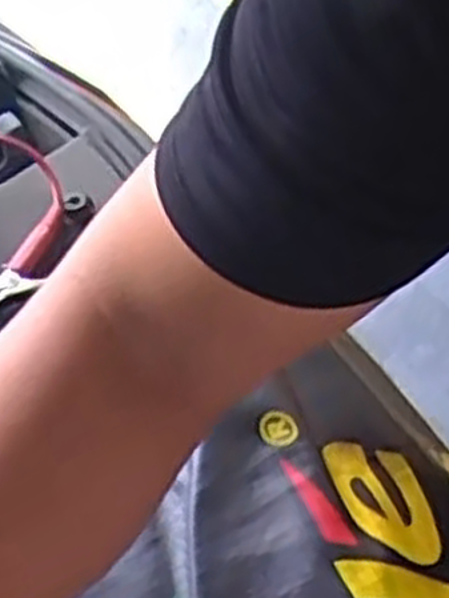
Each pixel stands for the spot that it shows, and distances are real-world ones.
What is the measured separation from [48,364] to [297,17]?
16.0 cm

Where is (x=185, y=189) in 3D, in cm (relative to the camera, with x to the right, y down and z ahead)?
(-1.3, -3.6, 35.1)

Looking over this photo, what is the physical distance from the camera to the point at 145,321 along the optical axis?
37.7cm

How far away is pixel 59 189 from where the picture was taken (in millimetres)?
698

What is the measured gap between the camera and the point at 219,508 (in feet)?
1.804

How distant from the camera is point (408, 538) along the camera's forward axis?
58.7cm

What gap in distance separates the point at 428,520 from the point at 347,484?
0.195ft

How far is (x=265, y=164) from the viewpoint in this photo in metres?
0.310

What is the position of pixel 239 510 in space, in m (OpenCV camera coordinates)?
(0.008, 0.115, 0.551)

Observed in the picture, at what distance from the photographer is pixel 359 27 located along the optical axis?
27.1 centimetres

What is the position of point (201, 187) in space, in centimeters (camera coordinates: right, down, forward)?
(-0.7, -3.6, 34.1)

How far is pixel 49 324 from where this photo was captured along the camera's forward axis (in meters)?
0.389

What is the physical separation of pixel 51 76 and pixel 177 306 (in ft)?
1.457

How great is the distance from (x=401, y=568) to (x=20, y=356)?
0.895 feet

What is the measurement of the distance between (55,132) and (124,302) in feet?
1.295

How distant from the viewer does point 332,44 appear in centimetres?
28.0

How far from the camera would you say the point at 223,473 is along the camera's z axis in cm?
56.1
